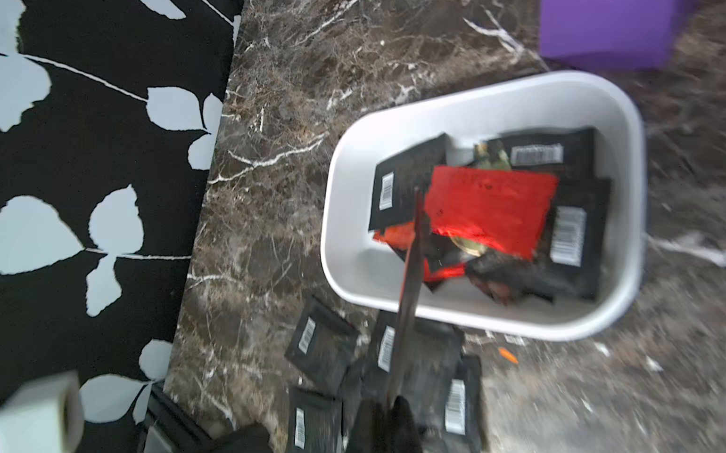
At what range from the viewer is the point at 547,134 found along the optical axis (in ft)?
0.789

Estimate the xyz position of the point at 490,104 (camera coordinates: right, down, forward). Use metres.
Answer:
(0.100, -0.089, 0.243)

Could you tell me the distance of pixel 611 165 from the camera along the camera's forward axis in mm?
212

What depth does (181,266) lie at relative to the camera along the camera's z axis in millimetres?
614

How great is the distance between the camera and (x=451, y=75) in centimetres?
33.0

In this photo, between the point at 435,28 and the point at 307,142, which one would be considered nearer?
the point at 435,28

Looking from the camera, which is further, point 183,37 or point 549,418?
point 183,37

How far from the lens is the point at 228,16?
62.6 centimetres

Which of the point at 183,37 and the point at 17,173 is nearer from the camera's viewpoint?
the point at 17,173

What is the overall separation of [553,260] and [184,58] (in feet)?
2.132

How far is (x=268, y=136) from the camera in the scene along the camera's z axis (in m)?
0.504

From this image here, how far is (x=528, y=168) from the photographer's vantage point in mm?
239

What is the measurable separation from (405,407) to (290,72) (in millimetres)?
506

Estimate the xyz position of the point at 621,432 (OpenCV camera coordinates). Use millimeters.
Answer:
(179, 133, 209)

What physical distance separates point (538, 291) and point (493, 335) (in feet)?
0.224

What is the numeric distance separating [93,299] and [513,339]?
0.610 metres

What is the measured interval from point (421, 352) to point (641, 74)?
0.274 meters

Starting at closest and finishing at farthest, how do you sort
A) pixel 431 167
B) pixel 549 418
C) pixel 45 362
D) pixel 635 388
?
pixel 635 388, pixel 549 418, pixel 431 167, pixel 45 362

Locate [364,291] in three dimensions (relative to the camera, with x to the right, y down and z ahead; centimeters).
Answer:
(0.2, 5.5, 28.5)

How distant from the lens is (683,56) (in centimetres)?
21.9

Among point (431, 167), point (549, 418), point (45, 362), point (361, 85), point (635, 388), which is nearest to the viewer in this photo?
point (635, 388)

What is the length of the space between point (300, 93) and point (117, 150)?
12.20 inches

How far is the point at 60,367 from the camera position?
0.502 m
